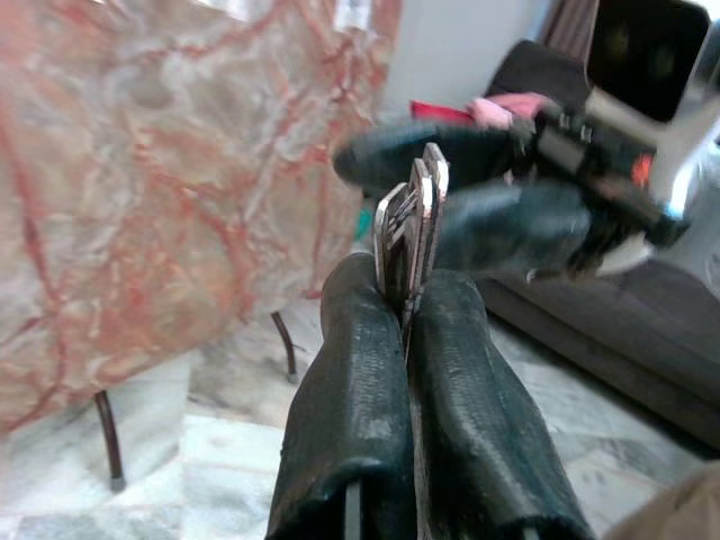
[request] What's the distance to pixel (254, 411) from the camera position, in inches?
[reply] 42 inches
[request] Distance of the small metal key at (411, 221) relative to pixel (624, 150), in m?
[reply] 0.13 meters
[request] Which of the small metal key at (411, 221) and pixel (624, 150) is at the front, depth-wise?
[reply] the small metal key at (411, 221)
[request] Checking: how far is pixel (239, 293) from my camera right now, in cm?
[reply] 93 centimeters
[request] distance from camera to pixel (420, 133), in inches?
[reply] 6 inches
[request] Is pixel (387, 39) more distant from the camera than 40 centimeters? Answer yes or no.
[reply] yes
